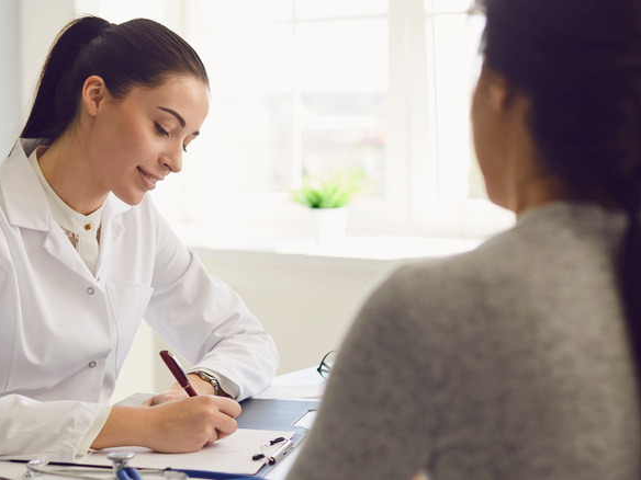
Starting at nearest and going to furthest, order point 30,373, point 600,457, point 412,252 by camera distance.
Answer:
point 600,457, point 30,373, point 412,252

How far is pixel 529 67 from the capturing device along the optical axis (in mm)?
567

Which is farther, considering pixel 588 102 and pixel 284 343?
pixel 284 343

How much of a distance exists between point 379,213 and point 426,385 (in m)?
2.31

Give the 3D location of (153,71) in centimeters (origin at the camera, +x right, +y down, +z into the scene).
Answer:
(-30, -30, 153)

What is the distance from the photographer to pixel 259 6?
2.98 metres

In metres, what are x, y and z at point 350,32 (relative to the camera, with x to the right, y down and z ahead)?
(0.10, -0.68, 2.84)

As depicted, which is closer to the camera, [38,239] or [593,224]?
[593,224]

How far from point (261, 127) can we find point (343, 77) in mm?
350

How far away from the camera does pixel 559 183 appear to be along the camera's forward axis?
59cm

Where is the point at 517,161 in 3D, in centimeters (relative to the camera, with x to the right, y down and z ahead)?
(14, -5, 61)

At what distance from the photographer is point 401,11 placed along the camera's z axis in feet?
8.95

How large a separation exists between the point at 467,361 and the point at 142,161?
1104mm

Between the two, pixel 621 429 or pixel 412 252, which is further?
pixel 412 252

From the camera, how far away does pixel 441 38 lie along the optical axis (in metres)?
2.70

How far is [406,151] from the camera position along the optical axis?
279 cm

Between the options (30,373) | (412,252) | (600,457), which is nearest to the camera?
(600,457)

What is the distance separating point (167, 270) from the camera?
1.81m

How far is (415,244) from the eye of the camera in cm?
266

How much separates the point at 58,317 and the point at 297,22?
1682 mm

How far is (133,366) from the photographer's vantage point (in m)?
2.92

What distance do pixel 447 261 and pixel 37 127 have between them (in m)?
1.29

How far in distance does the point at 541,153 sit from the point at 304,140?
7.85 feet
